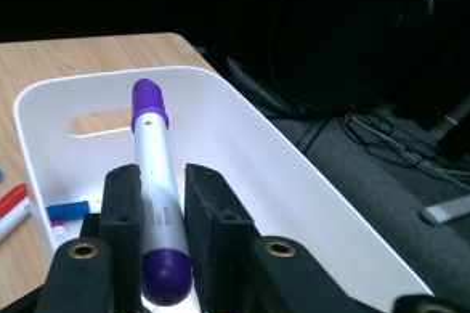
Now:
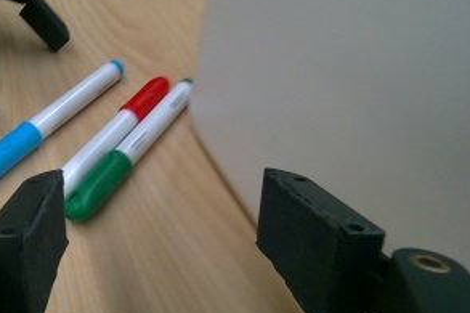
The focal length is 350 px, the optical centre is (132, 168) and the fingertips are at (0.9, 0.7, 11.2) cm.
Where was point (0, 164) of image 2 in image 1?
out of view
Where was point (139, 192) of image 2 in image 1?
out of view
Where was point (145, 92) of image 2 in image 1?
[9, 196]
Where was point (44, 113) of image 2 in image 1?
out of view
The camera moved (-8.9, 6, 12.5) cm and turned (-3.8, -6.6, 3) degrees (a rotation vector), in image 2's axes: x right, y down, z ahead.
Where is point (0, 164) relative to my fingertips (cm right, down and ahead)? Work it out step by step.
Match in image 1: out of view, so can't triangulate
Estimated depth ≈ 19.3 cm
Right of the camera = (x − centre x) × depth ÷ focal length = (0 − 132) × 19.3 ÷ 350 = -7.3 cm
Down from the camera = (y − centre y) × depth ÷ focal length = (164 − 168) × 19.3 ÷ 350 = -0.2 cm
Offset = (right, down, depth) − fingertips = (-7.3, -0.2, 19.3) − (0.9, 0.7, 11.2) = (-8.2, -0.9, 8.1) cm
Is that point where the fingertips would close? no
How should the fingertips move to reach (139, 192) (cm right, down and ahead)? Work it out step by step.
Match in image 1: out of view, so can't triangulate
Estimated depth ≈ 20.1 cm
Right of the camera = (x − centre x) × depth ÷ focal length = (139 − 132) × 20.1 ÷ 350 = 0.4 cm
Down from the camera = (y − centre y) × depth ÷ focal length = (192 − 168) × 20.1 ÷ 350 = 1.4 cm
Offset = (right, down, depth) − fingertips = (0.4, 1.4, 20.1) − (0.9, 0.7, 11.2) = (-0.5, 0.7, 8.9) cm
Is that point where the fingertips would close? no
